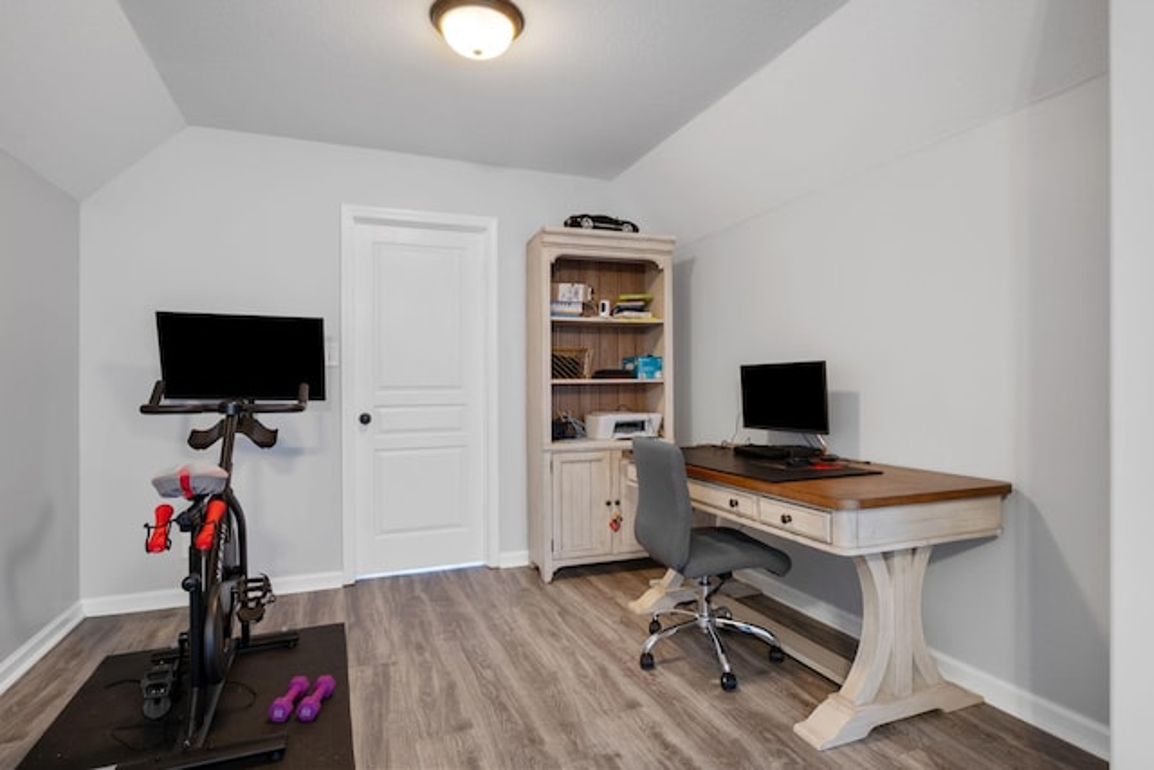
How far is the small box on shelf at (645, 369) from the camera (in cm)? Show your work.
Edge pixels: (623, 368), (663, 366)
Actual span ~ 25.5 cm
Apparent span = sqrt((663 - 623)**2 + (368 - 366)**2) = 40 px
Focal length ~ 630 px
Distance from the camera = focal length * actual span / apparent span = 630 * 25.5 / 40 = 401.6 cm
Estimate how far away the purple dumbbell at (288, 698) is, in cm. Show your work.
Edge pixels: (304, 675), (272, 722)
Actual span ~ 20.2 cm
Apparent span = sqrt((304 - 272)**2 + (722 - 675)**2) = 57 px
Distance from the camera = focal length * actual span / apparent span = 630 * 20.2 / 57 = 223.3 cm
